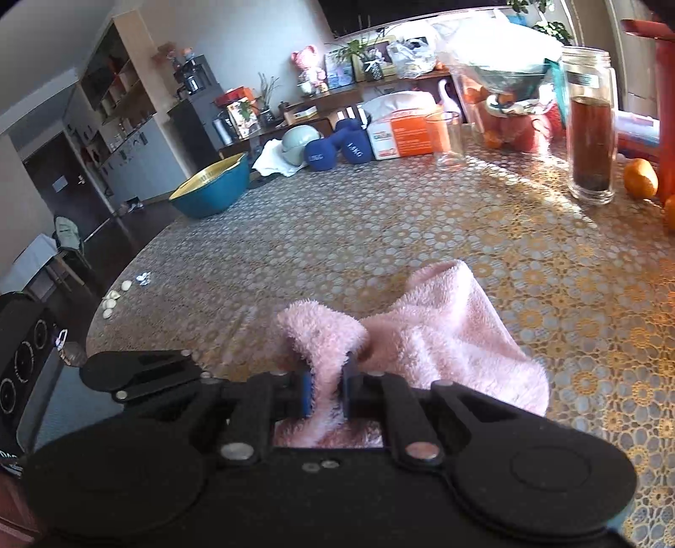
**Question:** Looking at this photo, what's the depth of point (193, 116)?
**Answer:** Depth: 221.4 cm.

**Question:** For this image, determine the depth of point (450, 148).
**Answer:** Close to 43.1 cm.

**Question:** If I'm looking through this camera, how far away is point (115, 183)?
**Answer:** The camera is 379.8 cm from point (115, 183).

**Question:** how far point (328, 459) from point (450, 148)
**Answer:** ~48.9 cm

